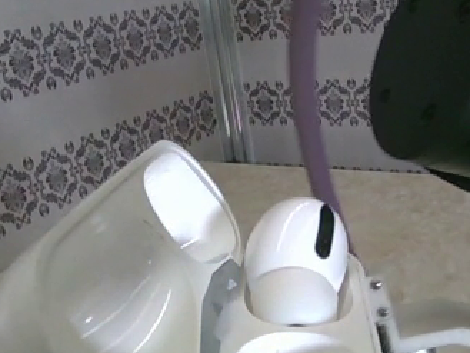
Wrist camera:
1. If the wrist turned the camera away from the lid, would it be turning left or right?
Right
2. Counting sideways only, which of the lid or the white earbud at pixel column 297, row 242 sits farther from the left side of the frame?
The white earbud
